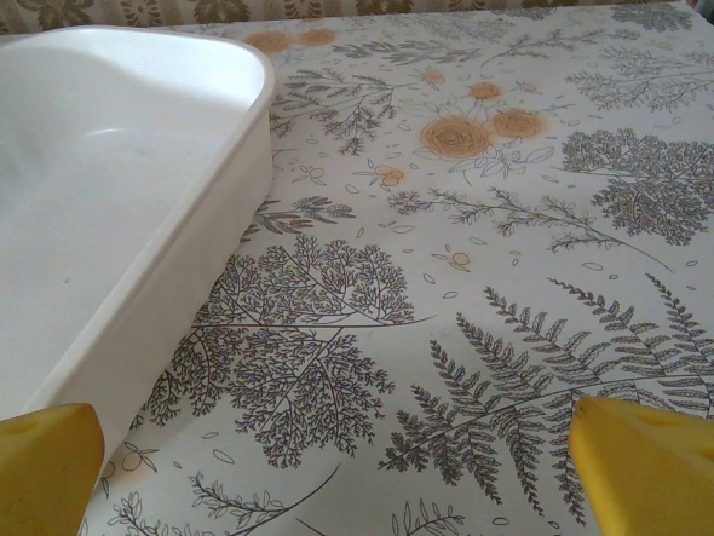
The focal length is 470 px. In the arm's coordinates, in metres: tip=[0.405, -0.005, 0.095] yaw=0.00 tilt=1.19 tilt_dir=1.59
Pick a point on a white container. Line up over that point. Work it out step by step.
White container: at (85, 197)
Spot straight below the gripper: (349, 524)
Offset right in the image ≈ -0.137 m
Offset up in the image ≈ 0.156 m
Image right, in the arm's axes = (cos(yaw), sin(yaw)) = (cos(0.00), sin(0.00)) = (1.000, 0.000)
Image up, in the arm's axes = (-sin(yaw), cos(yaw)) = (0.000, 1.000)
Move = offset right × image right + offset up × image up = -0.137 × (1.000, 0.000) + 0.156 × (0.000, 1.000) = (-0.137, 0.156) m
Goal = tip + move = (0.405, -0.005) + (-0.137, 0.156) = (0.268, 0.151) m
Distance to move = √((-0.137)² + 0.156²) = 0.208 m
Lined up to begin with (within 0.02 m)? 0.208 ≥ 0.02, so no
